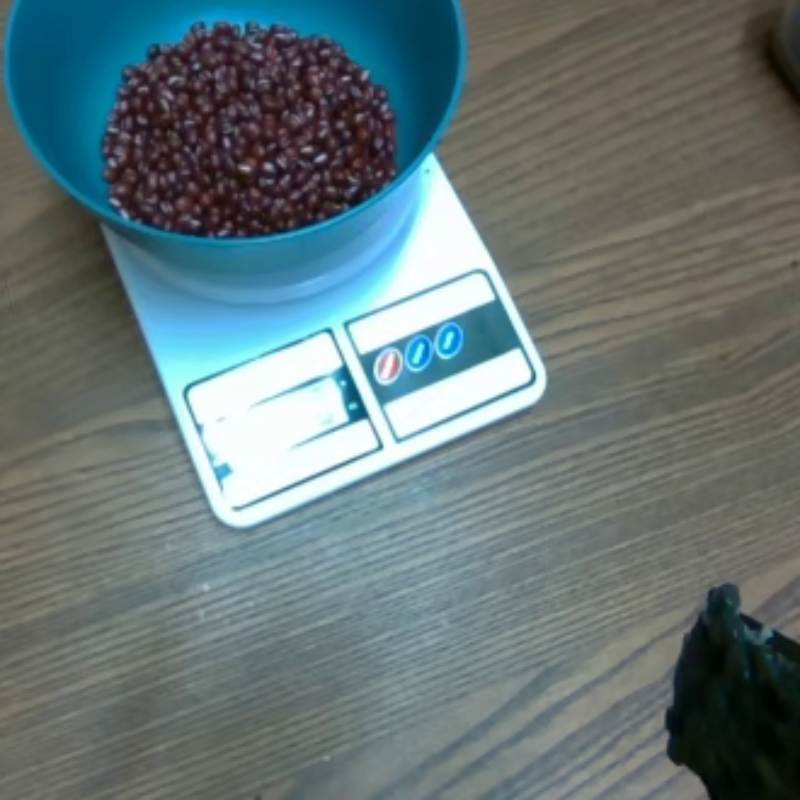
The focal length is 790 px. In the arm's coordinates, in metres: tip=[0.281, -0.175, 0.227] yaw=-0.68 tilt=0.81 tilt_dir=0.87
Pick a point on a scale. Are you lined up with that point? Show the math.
Scale: at (364, 389)
Where the gripper would land if it went straight down: (296, 654)
Error right in the picture ≈ 0.026 m
Error up in the picture ≈ 0.105 m
Picture right, in the arm's axes = (cos(yaw), sin(yaw)) = (cos(-0.68), sin(-0.68)) = (0.778, -0.629)
Picture up, in the arm's axes = (-sin(yaw), cos(yaw)) = (0.629, 0.778)
Move = error right * picture right + error up * picture up = 0.026 * (0.778, -0.629) + 0.105 * (0.629, 0.778) = (0.086, 0.065) m
Goal = tip + move = (0.281, -0.175) + (0.086, 0.065) = (0.367, -0.110) m
Length of the move = sqrt(0.086^2 + 0.065^2) = 0.108 m
Lined up (within 0.02 m)? 0.108 >= 0.02, so no
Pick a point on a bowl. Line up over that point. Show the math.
Bowl: at (54, 54)
Where the gripper would land if it went straight down: (296, 654)
Error right in the picture ≈ -0.099 m
Error up in the picture ≈ 0.216 m
Picture right, in the arm's axes = (cos(yaw), sin(yaw)) = (cos(-0.68), sin(-0.68)) = (0.778, -0.629)
Picture up, in the arm's axes = (-sin(yaw), cos(yaw)) = (0.629, 0.778)
Move = error right * picture right + error up * picture up = -0.099 * (0.778, -0.629) + 0.216 * (0.629, 0.778) = (0.059, 0.230) m
Goal = tip + move = (0.281, -0.175) + (0.059, 0.230) = (0.340, 0.055) m
Length of the move = sqrt(0.059^2 + 0.230^2) = 0.237 m
Lined up before moving (within 0.02 m)? 0.237 >= 0.02, so no
